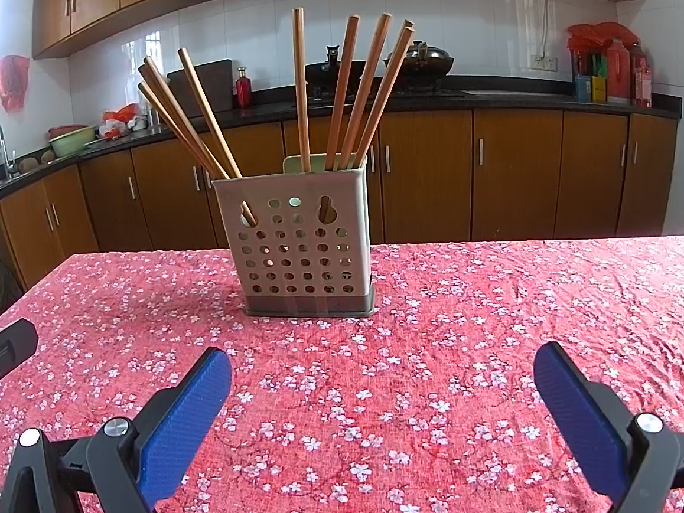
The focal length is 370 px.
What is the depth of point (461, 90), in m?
1.824
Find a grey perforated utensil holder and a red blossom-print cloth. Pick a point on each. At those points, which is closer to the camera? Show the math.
Grey perforated utensil holder: pixel (300, 263), depth ≈ 32.2 cm
Red blossom-print cloth: pixel (385, 469), depth ≈ 19.4 cm
Depths: 19.4 < 32.2
Answer: red blossom-print cloth
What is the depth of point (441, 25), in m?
1.688
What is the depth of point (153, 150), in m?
1.342
